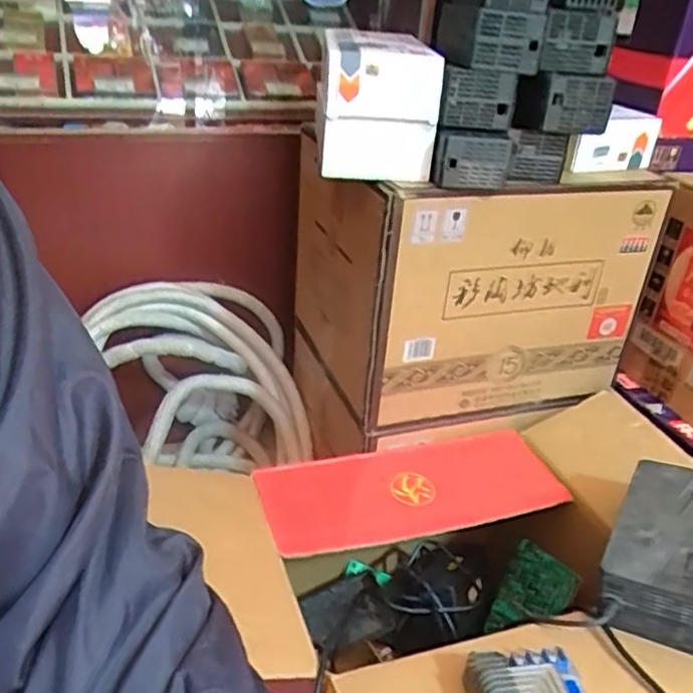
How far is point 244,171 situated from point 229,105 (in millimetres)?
96

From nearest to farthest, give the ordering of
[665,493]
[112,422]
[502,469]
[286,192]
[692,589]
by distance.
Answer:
1. [112,422]
2. [692,589]
3. [665,493]
4. [502,469]
5. [286,192]

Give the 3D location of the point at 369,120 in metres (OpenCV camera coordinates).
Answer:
(0.022, -0.225, 0.664)

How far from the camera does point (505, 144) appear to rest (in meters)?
0.685

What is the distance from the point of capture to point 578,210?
0.762 m

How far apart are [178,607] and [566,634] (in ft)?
1.487

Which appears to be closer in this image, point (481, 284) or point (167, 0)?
point (481, 284)

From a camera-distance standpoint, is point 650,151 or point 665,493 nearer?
point 665,493

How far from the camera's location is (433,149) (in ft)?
2.248

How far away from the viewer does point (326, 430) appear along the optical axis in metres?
1.025

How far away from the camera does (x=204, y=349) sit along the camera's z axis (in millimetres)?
1043

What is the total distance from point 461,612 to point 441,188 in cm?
49.8

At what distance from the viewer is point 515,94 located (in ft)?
2.180

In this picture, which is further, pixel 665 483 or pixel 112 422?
pixel 665 483

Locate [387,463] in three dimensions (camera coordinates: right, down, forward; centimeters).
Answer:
(5.2, 14.9, 85.1)

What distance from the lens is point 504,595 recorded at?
86.0 centimetres

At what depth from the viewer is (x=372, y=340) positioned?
794mm

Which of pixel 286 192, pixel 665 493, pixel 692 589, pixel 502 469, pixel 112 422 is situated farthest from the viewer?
pixel 286 192

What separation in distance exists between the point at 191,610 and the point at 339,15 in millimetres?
1050

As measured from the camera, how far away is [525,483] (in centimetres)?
82.4

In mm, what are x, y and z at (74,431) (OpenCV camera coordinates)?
(-109, 34, 269)

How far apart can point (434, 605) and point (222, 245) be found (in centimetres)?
62.7

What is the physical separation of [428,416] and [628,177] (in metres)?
0.375
